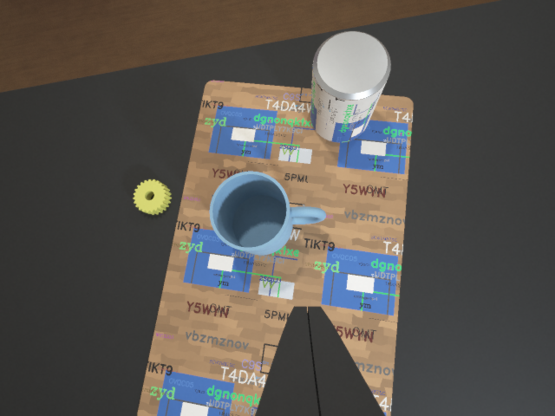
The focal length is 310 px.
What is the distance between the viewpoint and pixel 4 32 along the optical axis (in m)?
1.607

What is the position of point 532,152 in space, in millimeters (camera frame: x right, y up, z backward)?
(306, 66, -378)

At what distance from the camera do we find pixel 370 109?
1.087 feet

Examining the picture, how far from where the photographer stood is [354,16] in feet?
4.792

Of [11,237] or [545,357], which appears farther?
[11,237]

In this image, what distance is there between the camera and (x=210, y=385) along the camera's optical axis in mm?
356

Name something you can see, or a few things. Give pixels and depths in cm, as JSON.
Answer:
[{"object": "mug", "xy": [257, 213], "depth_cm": 38.6}, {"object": "gear", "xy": [146, 195], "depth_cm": 39.5}, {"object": "can", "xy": [347, 84], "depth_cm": 29.4}]

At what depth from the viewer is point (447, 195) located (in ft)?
1.236

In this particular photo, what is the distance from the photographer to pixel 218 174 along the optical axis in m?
0.404

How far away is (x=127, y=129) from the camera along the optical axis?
0.428 m

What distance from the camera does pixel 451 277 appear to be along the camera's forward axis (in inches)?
14.11

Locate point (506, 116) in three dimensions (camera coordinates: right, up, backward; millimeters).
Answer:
(283, 113, -389)

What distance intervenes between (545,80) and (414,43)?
0.545 ft

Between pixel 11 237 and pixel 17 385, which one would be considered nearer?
pixel 17 385

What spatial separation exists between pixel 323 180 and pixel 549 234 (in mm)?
264

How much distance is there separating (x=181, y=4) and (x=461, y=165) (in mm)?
1662

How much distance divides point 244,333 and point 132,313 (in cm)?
14.0
